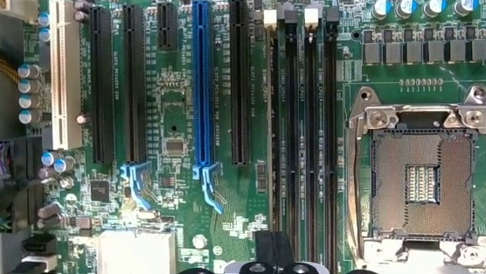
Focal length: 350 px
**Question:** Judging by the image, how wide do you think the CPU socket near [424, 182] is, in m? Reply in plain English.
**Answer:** The real width of the CPU socket near [424, 182] is roughly 0.049 meters.

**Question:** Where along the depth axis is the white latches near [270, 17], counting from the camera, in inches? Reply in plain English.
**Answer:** The range from the camera to the white latches near [270, 17] is 6.8 inches.

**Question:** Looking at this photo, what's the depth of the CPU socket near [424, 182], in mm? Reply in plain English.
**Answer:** The CPU socket near [424, 182] sits 182 millimeters from the camera.

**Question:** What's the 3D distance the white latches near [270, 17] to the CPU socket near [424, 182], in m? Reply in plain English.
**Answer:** The distance separating the white latches near [270, 17] and the CPU socket near [424, 182] is roughly 0.119 meters.

